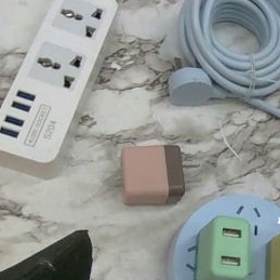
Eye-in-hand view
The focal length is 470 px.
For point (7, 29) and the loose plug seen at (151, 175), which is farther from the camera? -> Point (7, 29)
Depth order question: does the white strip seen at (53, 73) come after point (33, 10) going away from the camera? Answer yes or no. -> No
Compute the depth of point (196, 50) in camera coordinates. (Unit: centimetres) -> 38.3 centimetres
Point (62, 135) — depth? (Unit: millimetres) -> 349 millimetres
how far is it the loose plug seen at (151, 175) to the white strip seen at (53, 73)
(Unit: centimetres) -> 10.6 centimetres
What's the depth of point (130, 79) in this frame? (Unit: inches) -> 16.3 inches
